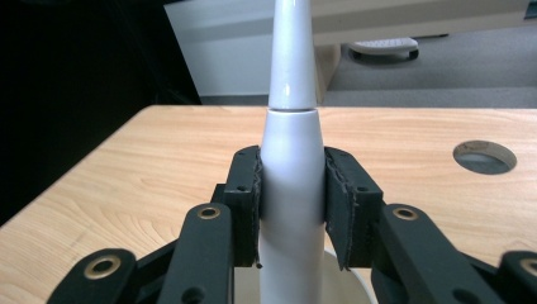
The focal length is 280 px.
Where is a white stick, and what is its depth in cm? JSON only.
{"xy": [291, 240], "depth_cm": 9.1}
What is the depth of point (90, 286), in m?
0.050
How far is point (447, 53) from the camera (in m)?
1.493
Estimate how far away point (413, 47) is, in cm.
151.3
